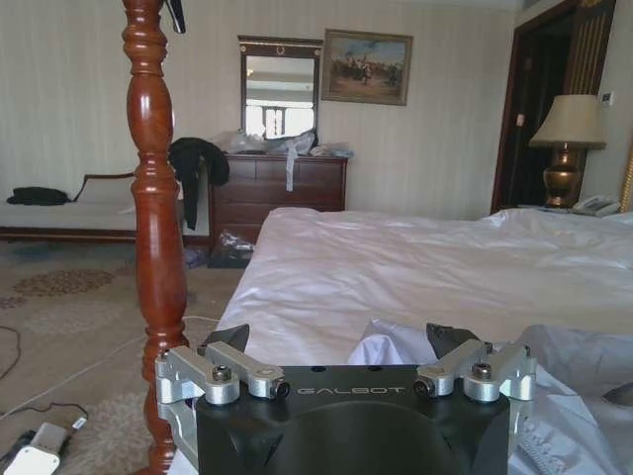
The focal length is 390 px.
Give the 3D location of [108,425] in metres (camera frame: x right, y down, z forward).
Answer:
(-0.695, 0.604, 1.276)

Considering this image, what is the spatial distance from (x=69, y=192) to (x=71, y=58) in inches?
47.01

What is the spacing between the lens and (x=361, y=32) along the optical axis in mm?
3552

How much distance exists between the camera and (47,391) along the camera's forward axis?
144.5 cm

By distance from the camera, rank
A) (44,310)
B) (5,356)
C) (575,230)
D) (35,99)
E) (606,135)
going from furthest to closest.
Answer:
1. (35,99)
2. (606,135)
3. (44,310)
4. (5,356)
5. (575,230)

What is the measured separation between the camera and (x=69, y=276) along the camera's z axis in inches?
107.59

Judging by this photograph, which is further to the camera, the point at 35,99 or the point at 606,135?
the point at 35,99

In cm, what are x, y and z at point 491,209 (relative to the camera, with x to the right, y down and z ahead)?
(177.4, -33.9, 399.4)

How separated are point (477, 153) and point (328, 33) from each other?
184.2 cm

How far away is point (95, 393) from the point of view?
4.731 ft

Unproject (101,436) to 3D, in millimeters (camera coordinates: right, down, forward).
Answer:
(-689, 618, 1224)

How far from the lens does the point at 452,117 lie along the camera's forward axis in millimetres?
3789

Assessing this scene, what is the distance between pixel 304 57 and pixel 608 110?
2407 millimetres

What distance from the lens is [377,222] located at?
1.684m

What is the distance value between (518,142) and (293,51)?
2292 millimetres

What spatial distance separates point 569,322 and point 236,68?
3.530m

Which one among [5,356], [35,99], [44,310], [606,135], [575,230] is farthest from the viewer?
[35,99]

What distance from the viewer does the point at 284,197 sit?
3344 millimetres

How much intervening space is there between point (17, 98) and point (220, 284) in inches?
105.23

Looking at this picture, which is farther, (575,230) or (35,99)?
(35,99)

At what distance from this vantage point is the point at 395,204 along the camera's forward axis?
3939mm

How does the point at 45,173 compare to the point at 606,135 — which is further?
the point at 45,173

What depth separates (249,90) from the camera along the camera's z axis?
3.555 m
